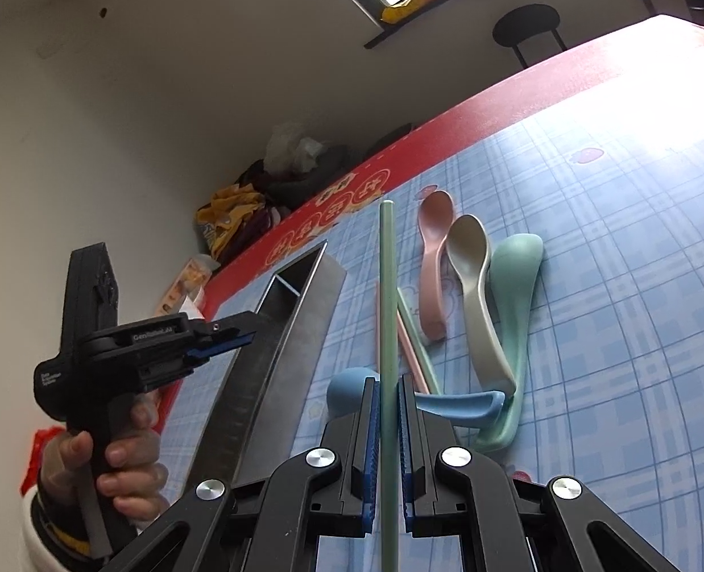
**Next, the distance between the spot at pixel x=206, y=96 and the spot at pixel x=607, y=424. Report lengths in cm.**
163.6 centimeters

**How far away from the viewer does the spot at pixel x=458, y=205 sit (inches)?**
12.0 inches

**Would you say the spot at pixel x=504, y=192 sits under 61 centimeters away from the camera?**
yes

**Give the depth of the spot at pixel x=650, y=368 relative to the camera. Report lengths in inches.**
4.2 inches

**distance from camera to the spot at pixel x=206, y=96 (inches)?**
50.0 inches

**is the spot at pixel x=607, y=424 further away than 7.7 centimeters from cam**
yes

